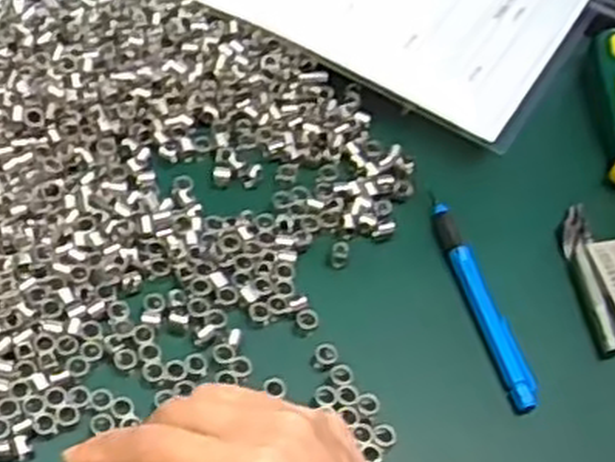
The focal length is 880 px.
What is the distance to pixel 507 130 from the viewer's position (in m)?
0.494

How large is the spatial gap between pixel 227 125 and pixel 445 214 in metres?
0.126

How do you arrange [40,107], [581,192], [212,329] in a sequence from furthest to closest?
[581,192], [40,107], [212,329]

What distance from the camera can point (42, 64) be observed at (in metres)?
0.469

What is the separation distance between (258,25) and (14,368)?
0.258m

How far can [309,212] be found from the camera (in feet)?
1.514

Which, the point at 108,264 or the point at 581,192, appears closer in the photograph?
the point at 108,264

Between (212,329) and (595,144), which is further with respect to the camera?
(595,144)

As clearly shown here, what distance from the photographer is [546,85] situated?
528mm

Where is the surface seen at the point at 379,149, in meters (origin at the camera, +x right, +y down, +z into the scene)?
(0.038, -0.043, 0.498)

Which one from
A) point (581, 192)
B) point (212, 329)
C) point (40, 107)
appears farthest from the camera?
point (581, 192)

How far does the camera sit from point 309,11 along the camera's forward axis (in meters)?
0.540

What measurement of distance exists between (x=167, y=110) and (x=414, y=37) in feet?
0.503

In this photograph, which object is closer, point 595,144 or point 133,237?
point 133,237

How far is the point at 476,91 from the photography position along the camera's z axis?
1.680 feet

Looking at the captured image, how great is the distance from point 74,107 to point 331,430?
23.8 centimetres

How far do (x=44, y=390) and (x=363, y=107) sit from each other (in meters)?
0.244

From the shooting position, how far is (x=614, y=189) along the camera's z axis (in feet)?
1.694

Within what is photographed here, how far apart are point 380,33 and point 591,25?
129 millimetres

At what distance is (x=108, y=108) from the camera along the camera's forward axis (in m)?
0.467

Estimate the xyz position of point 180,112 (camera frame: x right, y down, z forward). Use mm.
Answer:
(-70, -64, 484)

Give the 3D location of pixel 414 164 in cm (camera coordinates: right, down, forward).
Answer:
(5.6, -3.4, 49.3)

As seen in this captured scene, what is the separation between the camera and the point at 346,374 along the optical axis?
1.327 feet
